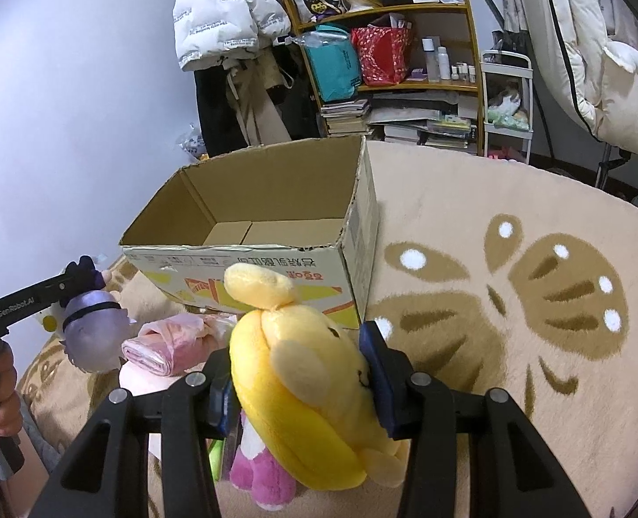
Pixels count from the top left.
Seen from the camera, pixel (292, 128) lies at a depth of 115 cm.
The distance between the lens and pixel (118, 80) is 77 cm.
The real-world distance between pixel (265, 110) and pixel (517, 254) is approximately 114 cm.
